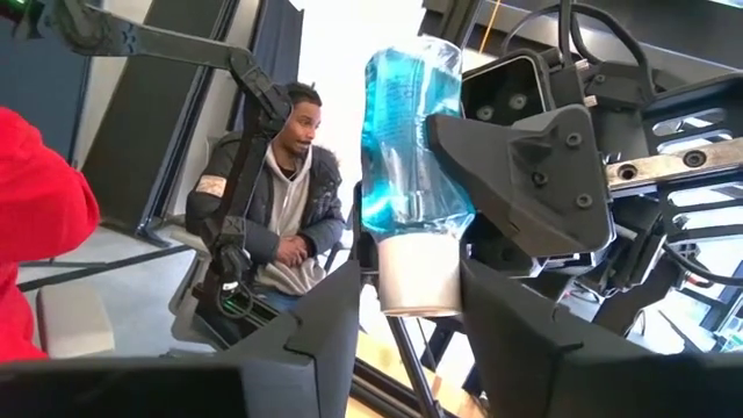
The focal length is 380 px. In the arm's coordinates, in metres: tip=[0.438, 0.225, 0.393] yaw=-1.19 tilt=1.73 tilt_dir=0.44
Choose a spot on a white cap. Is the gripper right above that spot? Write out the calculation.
White cap: at (419, 256)
Spot straight below the gripper: (415, 272)
Offset right in the picture: about -0.003 m
Offset up in the picture: about -0.013 m, after correcting for the viewing angle (in raw pixels, the point is above the landing spot)
Picture right, in the arm's axes = (cos(yaw), sin(yaw)) = (cos(-1.19), sin(-1.19)) = (0.372, -0.928)
Picture up, in the arm's axes = (-sin(yaw), cos(yaw)) = (0.928, 0.372)
Move = offset right * picture right + offset up * picture up = -0.003 * (0.372, -0.928) + (-0.013) * (0.928, 0.372) = (-0.013, -0.002) m
Goal = tip + move = (0.438, 0.225) + (-0.013, -0.002) = (0.425, 0.223) m
Distance to move = sqrt((-0.013)^2 + (-0.002)^2) = 0.013 m
Lined up (within 0.02 m)? 0.013 < 0.02, so yes
